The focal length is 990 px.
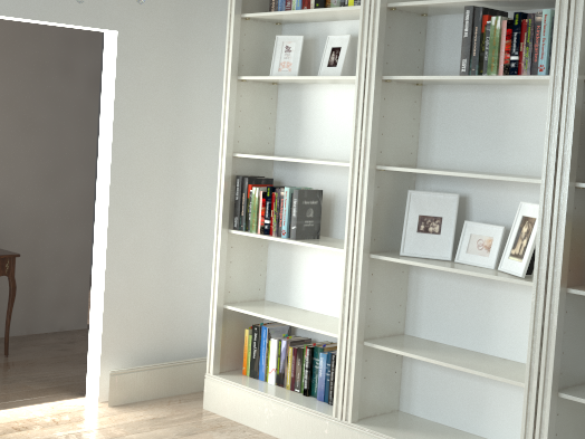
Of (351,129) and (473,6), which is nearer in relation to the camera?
(473,6)

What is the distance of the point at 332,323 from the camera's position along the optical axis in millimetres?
5043

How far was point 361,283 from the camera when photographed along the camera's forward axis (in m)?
4.60

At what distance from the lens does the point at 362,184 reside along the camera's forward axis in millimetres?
4591

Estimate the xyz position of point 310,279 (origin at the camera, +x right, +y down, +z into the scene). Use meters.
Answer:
(0.09, 0.32, 5.34)

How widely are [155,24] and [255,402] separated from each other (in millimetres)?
2085

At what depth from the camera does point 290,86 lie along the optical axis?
5417mm

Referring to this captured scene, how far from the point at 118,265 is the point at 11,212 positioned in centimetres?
165

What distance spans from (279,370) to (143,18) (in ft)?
6.58

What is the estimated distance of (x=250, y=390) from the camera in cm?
512

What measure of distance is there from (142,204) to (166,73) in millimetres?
741

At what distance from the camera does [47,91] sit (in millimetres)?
6712

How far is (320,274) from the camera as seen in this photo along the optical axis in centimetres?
529

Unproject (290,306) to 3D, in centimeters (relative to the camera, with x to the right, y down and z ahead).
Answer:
(-1, 47, 543)

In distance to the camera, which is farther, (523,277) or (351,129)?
(351,129)

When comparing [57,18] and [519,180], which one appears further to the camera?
[57,18]

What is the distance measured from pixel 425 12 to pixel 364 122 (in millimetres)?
605

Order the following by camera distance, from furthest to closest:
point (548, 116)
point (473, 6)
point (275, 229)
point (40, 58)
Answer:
point (40, 58) > point (275, 229) > point (473, 6) > point (548, 116)

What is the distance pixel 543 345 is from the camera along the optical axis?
13.0 feet

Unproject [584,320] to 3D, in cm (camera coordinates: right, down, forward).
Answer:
(116, 40, 413)

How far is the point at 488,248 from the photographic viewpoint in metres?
4.43

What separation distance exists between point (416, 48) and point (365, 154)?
60 centimetres

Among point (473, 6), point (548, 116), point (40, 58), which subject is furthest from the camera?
point (40, 58)
